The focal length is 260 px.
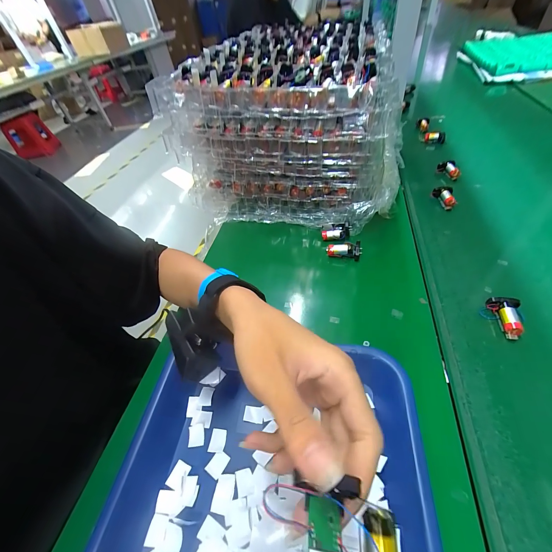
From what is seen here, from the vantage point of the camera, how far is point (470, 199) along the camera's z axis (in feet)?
1.620

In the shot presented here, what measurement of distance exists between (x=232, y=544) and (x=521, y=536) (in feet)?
0.745

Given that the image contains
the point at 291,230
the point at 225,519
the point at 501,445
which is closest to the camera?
the point at 225,519

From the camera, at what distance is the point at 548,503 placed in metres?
0.214

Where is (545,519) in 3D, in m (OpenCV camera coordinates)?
(0.216, 0.195, 0.207)

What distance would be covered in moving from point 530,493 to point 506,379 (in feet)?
0.320

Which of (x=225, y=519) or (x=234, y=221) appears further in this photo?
(x=234, y=221)

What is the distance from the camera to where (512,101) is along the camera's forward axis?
0.843 m

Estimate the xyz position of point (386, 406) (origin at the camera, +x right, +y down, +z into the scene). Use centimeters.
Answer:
(11.3, 13.4, 26.6)

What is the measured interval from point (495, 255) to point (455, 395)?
247 mm

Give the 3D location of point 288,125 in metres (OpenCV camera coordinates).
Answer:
(0.018, -0.206, 0.354)

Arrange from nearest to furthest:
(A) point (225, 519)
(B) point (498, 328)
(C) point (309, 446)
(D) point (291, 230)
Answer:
(C) point (309, 446) → (A) point (225, 519) → (B) point (498, 328) → (D) point (291, 230)

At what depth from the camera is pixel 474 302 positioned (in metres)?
0.343

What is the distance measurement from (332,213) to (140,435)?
1.288 feet

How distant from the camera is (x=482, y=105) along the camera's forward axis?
3.111 ft

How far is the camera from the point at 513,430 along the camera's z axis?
0.248 meters

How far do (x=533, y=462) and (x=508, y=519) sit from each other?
0.185 ft

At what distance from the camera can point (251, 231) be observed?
19.74 inches

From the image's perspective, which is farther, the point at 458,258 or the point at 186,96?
the point at 458,258

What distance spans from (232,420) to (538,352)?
34.4 centimetres

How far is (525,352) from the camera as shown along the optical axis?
0.290m

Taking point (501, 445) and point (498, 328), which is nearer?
point (501, 445)

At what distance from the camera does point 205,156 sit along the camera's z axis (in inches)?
16.50
